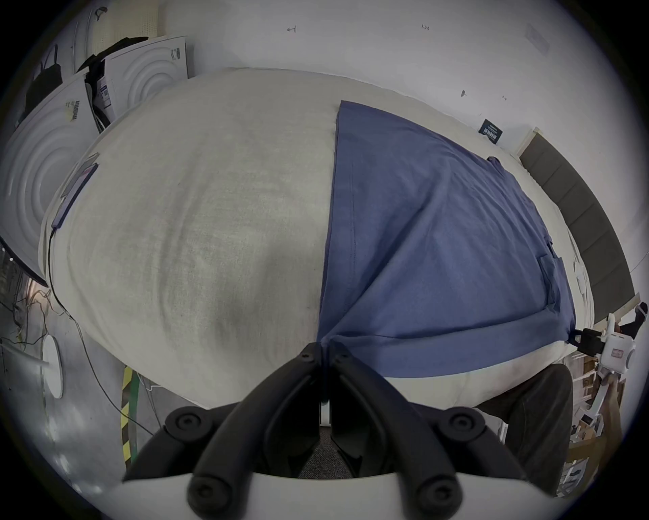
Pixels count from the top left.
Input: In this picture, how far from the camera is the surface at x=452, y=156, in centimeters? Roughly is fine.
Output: 29 cm.
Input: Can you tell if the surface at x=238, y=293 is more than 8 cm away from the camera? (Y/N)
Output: Y
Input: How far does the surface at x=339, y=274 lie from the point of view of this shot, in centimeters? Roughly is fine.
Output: The depth is 16 cm.
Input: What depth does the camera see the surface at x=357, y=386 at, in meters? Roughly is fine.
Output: Close to 0.06 m.
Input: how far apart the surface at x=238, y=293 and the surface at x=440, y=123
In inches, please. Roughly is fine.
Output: Somewhere around 29 in.
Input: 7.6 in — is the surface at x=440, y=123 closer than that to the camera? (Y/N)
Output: N
